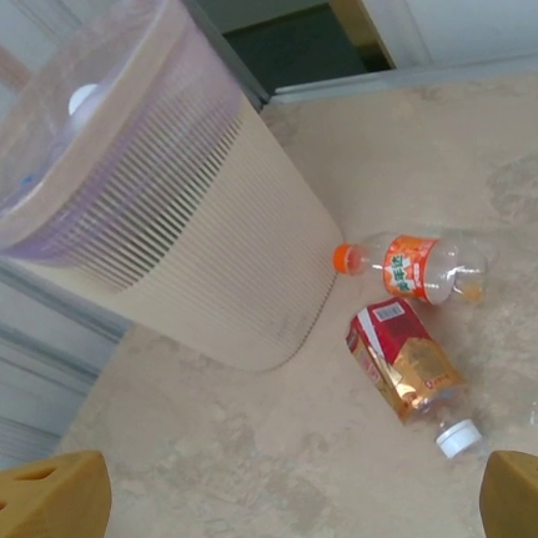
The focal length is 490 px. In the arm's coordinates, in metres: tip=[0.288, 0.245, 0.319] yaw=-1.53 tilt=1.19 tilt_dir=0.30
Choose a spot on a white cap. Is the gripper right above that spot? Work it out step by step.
White cap: pixel (462, 436)
Where the gripper would land: below the image
Gap right in the image ~ -0.035 m
Gap up in the image ~ 0.105 m
Image right, in the arm's axes = (cos(yaw), sin(yaw)) = (cos(-1.53), sin(-1.53)) = (0.041, -0.999)
Image up, in the arm's axes = (-sin(yaw), cos(yaw)) = (0.999, 0.041)
Move = gap right * image right + gap up * image up = -0.035 * (0.041, -0.999) + 0.105 * (0.999, 0.041) = (0.103, 0.039) m
Goal = tip + move = (0.288, 0.245) + (0.103, 0.039) = (0.391, 0.284) m
Length of the move = sqrt(0.103**2 + 0.039**2) = 0.110 m
Lined up (within 0.02 m)? 0.110 >= 0.02, so no
